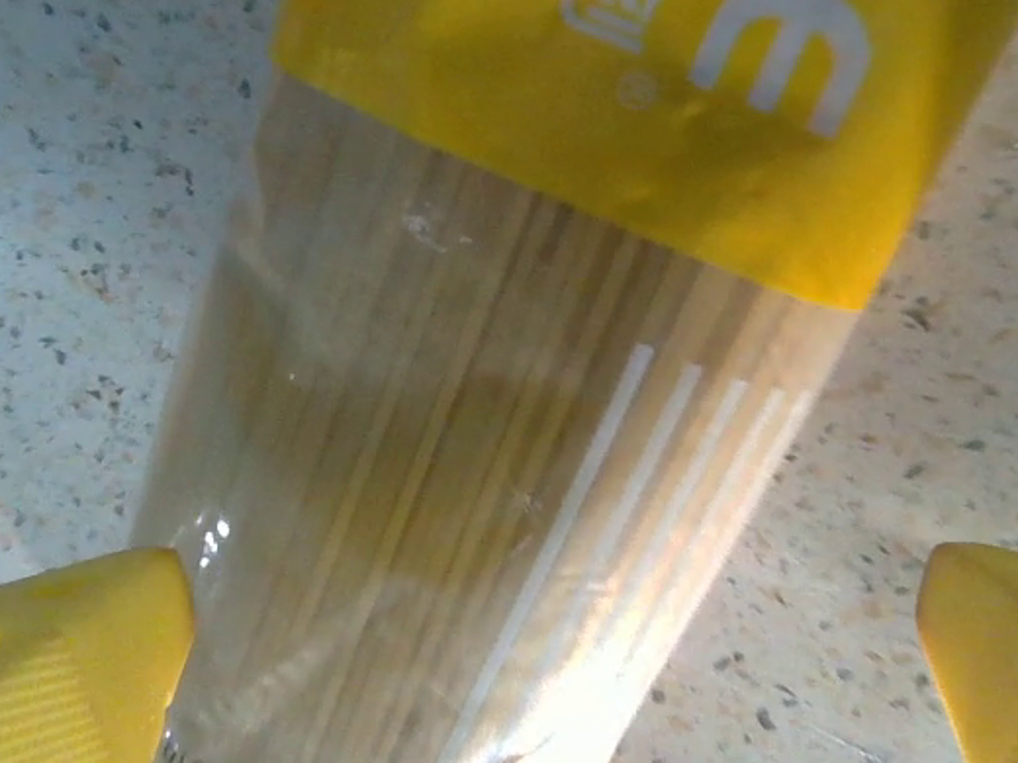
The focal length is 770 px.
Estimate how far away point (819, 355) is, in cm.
8.5
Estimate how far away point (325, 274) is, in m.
0.091
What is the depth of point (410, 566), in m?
0.094
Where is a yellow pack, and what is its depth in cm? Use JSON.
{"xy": [723, 38], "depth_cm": 7.2}
